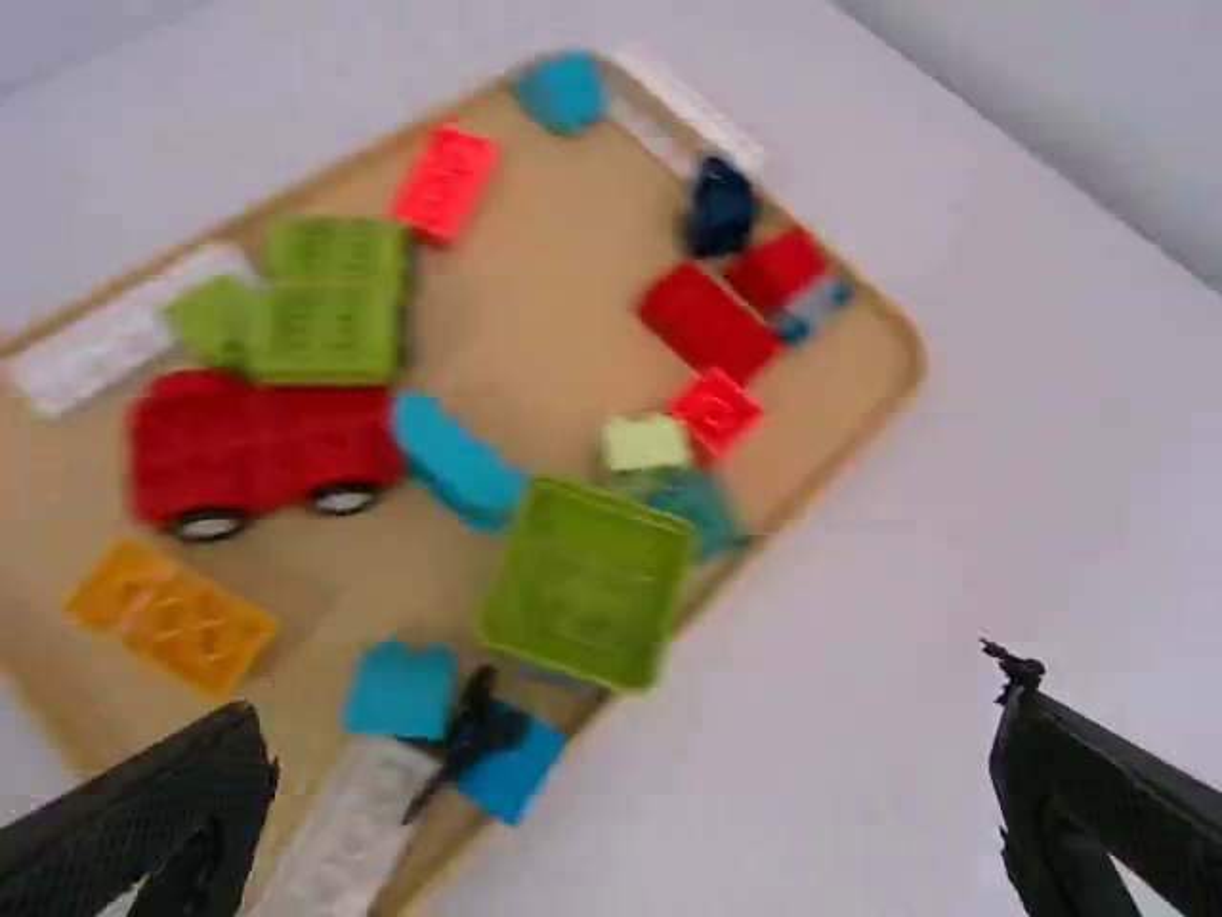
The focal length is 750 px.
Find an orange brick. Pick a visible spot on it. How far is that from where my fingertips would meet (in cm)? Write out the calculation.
Where the fingertips would meet: at (631, 736), depth: about 9.5 cm
Orange brick: at (172, 616), depth: about 25.2 cm
Forward = object depth - fingertip depth = 25.2 - 9.5 = 15.7 cm
Right of the fingertips: about -15.6 cm
Down from the fingertips: about 1.7 cm
Straight-line distance = sqrt(forward^2 + right^2 + down^2) = sqrt(15.7^2 + (-15.6)^2 + 1.7^2) = 22.2 cm
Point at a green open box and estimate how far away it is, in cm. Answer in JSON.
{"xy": [587, 583], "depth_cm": 27.7}
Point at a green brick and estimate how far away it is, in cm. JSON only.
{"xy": [329, 300], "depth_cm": 29.3}
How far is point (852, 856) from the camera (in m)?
0.280
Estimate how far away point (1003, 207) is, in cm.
43.4
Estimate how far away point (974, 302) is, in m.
0.400
